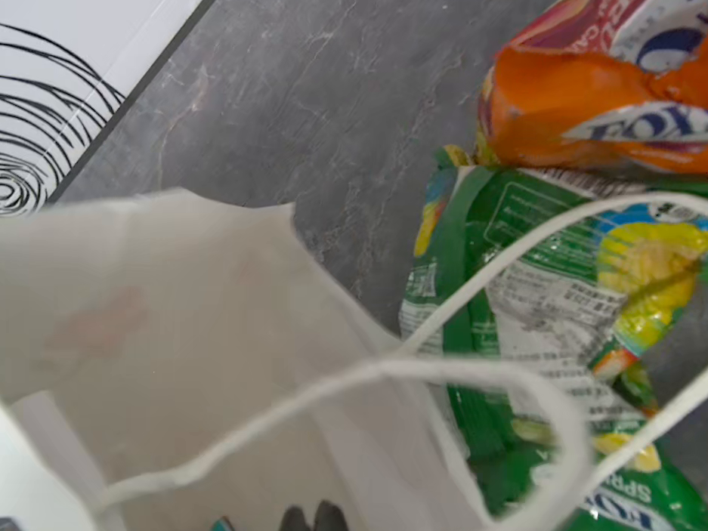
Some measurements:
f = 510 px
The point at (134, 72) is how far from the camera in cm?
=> 43.8
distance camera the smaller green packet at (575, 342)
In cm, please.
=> 17.7
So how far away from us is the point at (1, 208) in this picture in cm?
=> 46.8
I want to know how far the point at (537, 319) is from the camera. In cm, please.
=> 16.9
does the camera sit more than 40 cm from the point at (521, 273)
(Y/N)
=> N
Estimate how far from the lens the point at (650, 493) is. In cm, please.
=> 15.8
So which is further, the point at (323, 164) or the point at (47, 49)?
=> point at (47, 49)
